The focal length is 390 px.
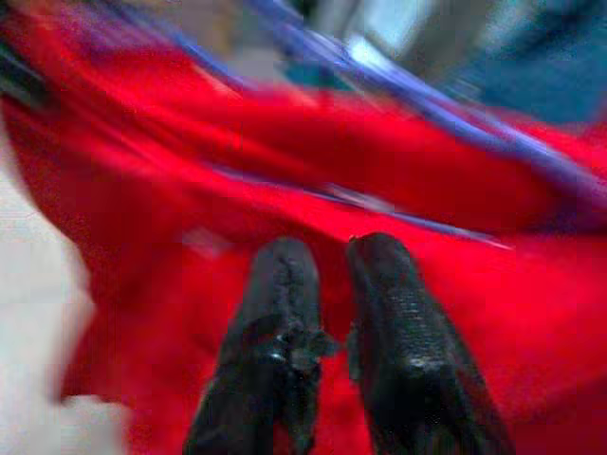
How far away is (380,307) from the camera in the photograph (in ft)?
0.217

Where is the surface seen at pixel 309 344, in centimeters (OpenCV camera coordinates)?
(0.1, 2.0, 6.3)

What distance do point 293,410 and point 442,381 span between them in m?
0.023

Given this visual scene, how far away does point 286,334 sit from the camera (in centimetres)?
6.3

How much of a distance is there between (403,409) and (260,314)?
1.08 inches

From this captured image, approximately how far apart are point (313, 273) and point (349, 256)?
10mm

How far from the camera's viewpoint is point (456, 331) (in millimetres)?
65

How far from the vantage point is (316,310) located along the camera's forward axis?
0.224 ft

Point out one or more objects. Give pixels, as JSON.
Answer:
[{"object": "blue hanger", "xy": [398, 80]}]

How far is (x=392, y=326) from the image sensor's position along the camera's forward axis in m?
0.063

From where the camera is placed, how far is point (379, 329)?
63 mm

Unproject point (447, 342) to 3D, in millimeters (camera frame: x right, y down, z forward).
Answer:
(23, 19, 61)

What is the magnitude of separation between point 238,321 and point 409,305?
0.099 feet

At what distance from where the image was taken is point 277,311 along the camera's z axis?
0.067 m

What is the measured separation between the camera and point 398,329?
0.062m
